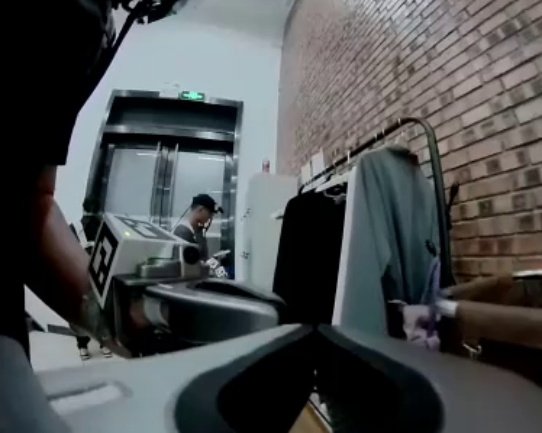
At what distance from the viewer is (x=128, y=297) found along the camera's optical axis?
16.3 centimetres

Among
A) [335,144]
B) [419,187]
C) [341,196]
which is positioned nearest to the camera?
[419,187]

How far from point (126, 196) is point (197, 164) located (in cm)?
105.0

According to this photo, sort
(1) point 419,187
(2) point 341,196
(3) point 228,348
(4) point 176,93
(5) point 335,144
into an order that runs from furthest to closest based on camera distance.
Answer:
(4) point 176,93, (5) point 335,144, (2) point 341,196, (1) point 419,187, (3) point 228,348

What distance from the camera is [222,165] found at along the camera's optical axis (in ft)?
10.111

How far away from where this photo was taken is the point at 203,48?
3004 millimetres

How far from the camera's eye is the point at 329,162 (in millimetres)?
1497

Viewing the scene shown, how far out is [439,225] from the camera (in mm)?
423

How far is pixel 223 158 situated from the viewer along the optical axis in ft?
10.149

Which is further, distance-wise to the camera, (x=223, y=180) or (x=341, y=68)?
(x=223, y=180)

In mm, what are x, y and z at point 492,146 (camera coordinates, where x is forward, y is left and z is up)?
(430, -640, 216)

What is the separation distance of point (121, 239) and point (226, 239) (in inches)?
111.79

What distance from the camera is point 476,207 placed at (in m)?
0.490

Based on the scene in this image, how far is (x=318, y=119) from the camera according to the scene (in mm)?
1712

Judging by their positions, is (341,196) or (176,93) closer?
(341,196)

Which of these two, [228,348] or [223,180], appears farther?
[223,180]

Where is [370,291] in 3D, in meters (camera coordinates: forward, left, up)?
(0.358, -0.177, -0.139)

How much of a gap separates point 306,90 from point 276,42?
212.1 centimetres

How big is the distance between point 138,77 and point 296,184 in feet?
9.425

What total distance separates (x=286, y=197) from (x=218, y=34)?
318.9 centimetres

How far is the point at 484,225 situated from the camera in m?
0.460

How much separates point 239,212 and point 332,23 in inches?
91.44

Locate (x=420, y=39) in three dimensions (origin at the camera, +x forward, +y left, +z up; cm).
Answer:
(65.7, -61.1, 79.1)
